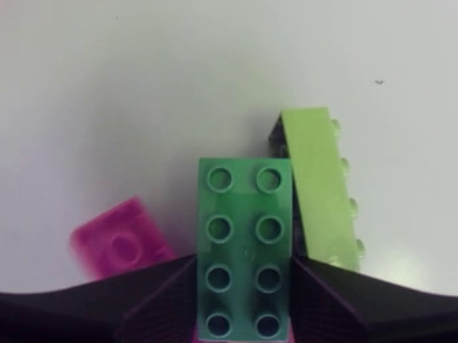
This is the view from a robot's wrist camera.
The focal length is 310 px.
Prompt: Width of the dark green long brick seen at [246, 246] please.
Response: 1.3 inches

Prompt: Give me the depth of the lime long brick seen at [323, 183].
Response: 4.2 inches

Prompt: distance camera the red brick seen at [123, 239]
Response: 4.6 inches

